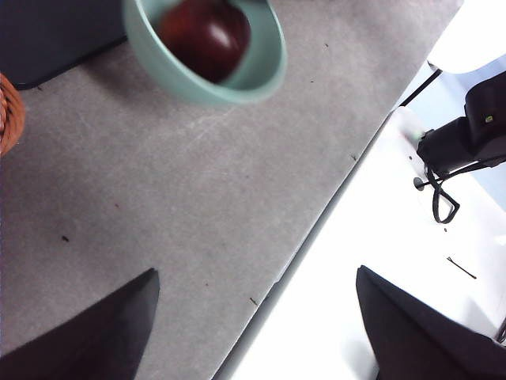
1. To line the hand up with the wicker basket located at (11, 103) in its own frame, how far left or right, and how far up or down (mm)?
The gripper should go 148 mm to the left and 45 mm up.
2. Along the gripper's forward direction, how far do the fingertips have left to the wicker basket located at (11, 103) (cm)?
Estimated 11.3 cm.
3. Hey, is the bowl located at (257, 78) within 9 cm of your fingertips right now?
Nope
